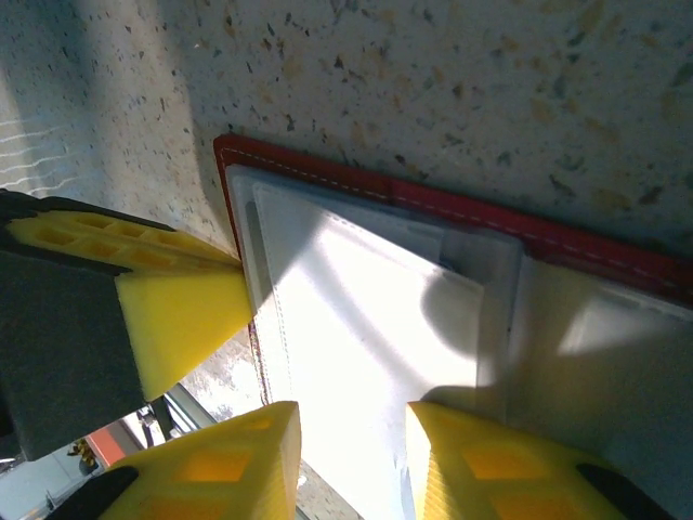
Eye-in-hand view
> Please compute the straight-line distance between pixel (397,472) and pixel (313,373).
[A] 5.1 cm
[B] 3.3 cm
B
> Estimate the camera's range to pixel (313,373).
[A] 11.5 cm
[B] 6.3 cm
A
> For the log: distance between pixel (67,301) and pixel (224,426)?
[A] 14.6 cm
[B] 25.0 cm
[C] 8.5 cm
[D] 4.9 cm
D
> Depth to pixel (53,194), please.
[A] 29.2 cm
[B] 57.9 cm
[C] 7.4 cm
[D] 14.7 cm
A
